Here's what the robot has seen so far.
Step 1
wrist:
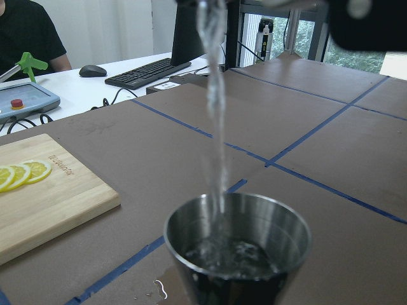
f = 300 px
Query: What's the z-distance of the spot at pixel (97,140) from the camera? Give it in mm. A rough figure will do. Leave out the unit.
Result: 544
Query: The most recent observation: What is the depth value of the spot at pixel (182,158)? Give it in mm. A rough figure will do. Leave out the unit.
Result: 503
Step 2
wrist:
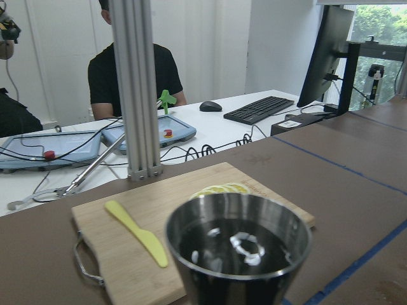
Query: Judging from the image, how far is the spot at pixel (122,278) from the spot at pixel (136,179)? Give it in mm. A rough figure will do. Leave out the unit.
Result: 253
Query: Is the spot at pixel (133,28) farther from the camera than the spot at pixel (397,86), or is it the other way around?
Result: spot at pixel (397,86)
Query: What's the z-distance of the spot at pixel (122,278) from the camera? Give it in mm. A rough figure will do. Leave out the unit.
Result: 363
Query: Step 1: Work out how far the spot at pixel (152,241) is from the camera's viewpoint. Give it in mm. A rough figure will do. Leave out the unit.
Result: 343
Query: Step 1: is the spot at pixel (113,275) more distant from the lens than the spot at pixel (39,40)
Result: no
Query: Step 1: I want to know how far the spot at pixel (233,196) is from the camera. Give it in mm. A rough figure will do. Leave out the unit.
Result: 144
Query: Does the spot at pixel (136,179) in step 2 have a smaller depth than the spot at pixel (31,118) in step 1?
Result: yes
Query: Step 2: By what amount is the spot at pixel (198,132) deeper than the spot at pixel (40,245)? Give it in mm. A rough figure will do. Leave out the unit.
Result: 707
